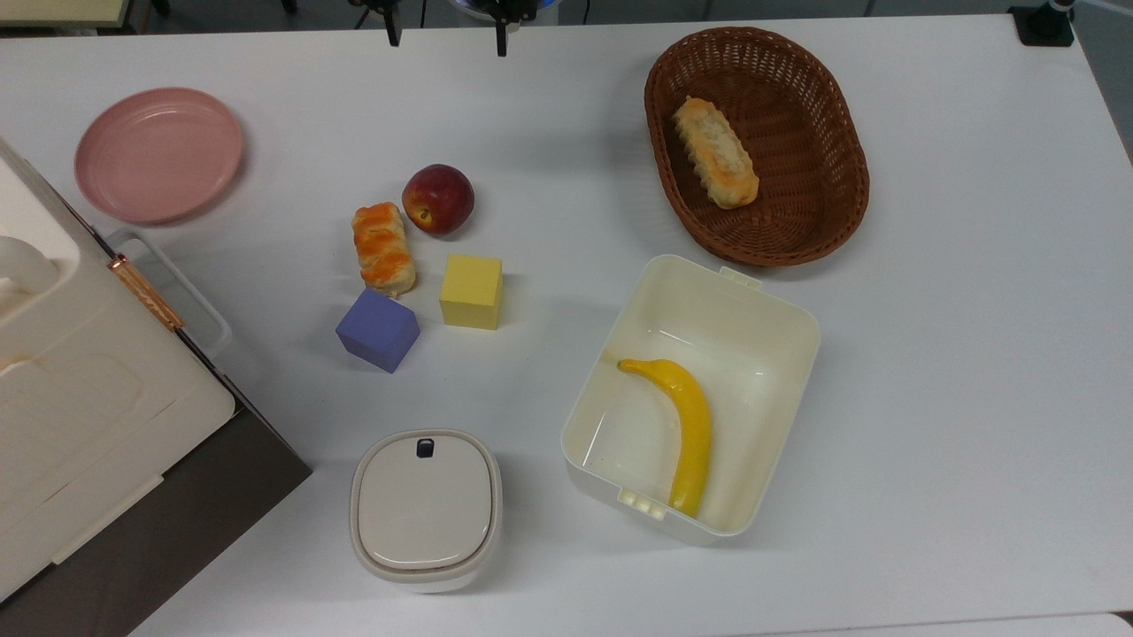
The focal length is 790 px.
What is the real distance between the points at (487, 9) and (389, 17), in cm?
8.5
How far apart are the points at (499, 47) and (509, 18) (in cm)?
3.3
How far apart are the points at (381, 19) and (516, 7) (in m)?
0.119
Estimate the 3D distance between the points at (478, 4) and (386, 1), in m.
0.077
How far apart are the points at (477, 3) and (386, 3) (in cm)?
7.7
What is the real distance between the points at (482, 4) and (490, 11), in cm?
1.4
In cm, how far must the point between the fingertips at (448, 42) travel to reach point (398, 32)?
4.3
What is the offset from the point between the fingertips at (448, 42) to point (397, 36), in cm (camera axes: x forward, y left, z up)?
-0.3, 4.3, 0.4
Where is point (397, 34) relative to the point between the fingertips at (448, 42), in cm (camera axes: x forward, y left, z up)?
-0.3, 4.3, 0.6
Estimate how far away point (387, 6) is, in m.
0.638
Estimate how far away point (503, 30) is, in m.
0.656
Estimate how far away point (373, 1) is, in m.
0.636
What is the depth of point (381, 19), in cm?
65.8
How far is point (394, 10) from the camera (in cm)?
65.8
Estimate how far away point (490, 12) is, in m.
0.632
